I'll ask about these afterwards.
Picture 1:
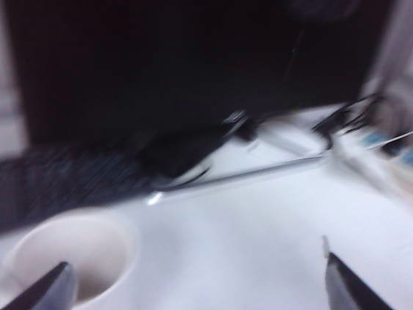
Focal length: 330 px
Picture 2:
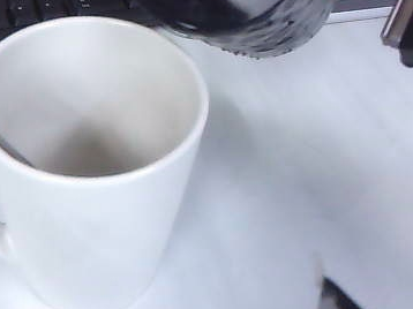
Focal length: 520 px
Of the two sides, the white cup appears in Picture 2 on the left.
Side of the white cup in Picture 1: left.
